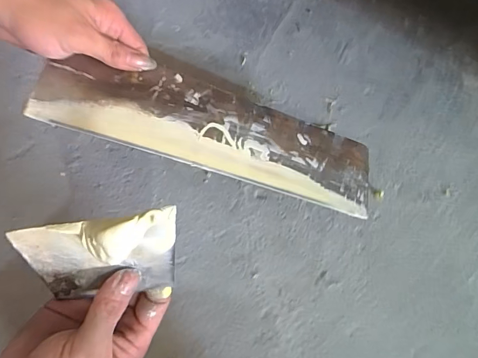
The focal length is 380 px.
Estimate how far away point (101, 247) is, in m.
0.253
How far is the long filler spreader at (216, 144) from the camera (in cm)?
36.7
